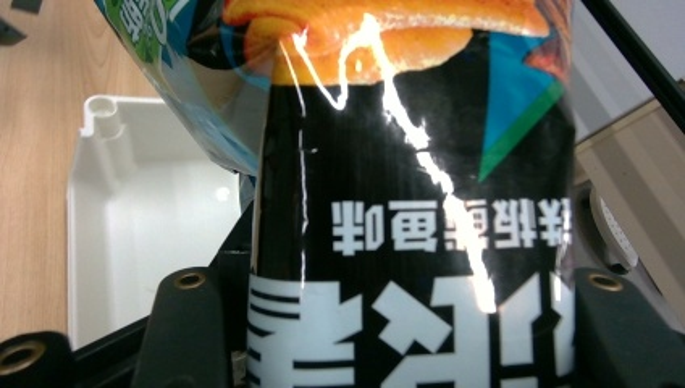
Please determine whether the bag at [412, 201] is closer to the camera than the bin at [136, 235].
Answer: Yes
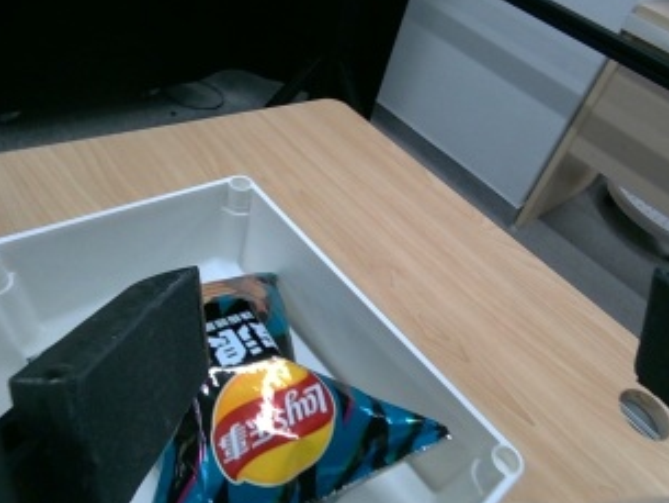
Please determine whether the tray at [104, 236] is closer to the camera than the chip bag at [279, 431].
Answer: No
